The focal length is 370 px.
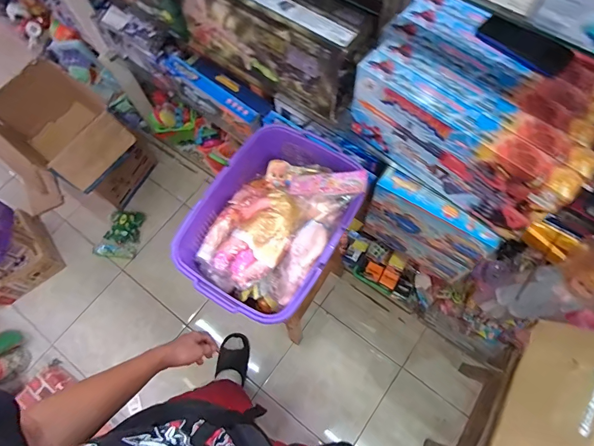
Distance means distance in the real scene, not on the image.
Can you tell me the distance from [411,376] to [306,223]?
95.4 centimetres

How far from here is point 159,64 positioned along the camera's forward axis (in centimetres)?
120.4

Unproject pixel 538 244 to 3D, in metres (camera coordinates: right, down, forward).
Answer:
(0.817, 0.072, 1.269)

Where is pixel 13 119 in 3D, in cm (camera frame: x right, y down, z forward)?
(-105.6, -38.2, 139.3)

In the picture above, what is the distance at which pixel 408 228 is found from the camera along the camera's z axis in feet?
2.98

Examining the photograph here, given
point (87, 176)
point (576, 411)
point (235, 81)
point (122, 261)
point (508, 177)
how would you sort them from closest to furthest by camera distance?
1. point (576, 411)
2. point (508, 177)
3. point (235, 81)
4. point (87, 176)
5. point (122, 261)

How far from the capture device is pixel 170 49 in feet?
3.84

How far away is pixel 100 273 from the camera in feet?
5.24

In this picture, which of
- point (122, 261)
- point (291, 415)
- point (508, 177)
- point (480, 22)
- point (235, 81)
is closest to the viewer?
point (508, 177)

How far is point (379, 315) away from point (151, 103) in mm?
1337

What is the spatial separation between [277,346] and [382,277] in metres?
0.50

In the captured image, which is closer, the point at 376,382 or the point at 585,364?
the point at 585,364

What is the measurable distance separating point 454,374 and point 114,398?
49.56 inches

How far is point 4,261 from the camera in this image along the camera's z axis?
1432 mm

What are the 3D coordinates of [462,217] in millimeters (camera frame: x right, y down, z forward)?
(349, -12, 788)

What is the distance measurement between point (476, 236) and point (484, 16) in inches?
16.76

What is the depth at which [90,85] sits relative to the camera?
1.70 m

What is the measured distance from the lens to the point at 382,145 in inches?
32.29

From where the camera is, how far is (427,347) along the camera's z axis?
1.46 m

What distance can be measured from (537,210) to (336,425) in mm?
1134

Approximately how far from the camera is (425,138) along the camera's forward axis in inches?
27.41

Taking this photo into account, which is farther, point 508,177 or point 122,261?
point 122,261
